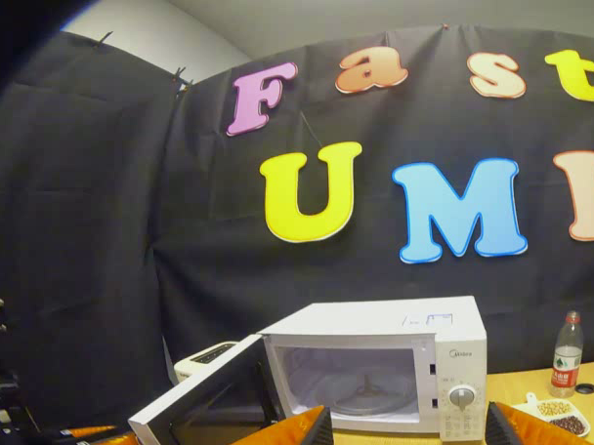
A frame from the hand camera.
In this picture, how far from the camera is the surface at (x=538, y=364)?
~532 mm.
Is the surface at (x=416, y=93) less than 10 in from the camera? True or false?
False.
